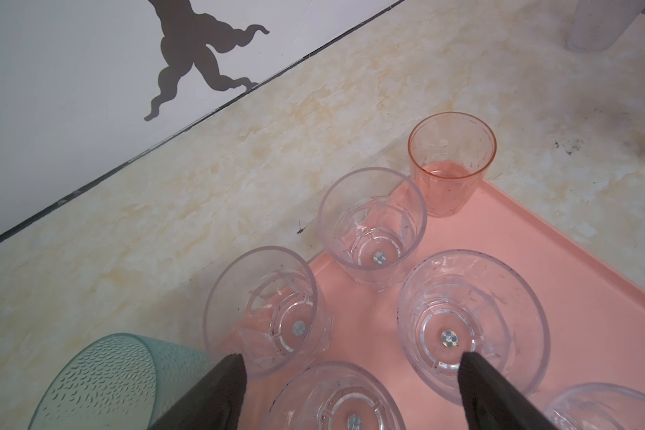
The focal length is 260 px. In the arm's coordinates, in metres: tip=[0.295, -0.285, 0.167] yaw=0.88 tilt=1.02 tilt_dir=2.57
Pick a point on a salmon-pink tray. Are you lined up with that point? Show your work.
Salmon-pink tray: at (556, 282)
Going straight down, the gripper lands at: (368, 378)
Error right in the picture ≈ 0.164 m
Error up in the picture ≈ 0.070 m
Picture right, in the arm's axes = (cos(yaw), sin(yaw)) = (cos(0.88), sin(0.88)) = (0.637, 0.771)
Picture up, in the arm's axes = (-sin(yaw), cos(yaw)) = (-0.771, 0.637)
Move = error right × picture right + error up × picture up = 0.164 × (0.637, 0.771) + 0.070 × (-0.771, 0.637) = (0.050, 0.171) m
Target = tip + move = (0.295, -0.285) + (0.050, 0.171) = (0.345, -0.114) m
Distance to move = √(0.050² + 0.171²) = 0.178 m
Lined up (within 0.02 m)? 0.178 ≥ 0.02, so no
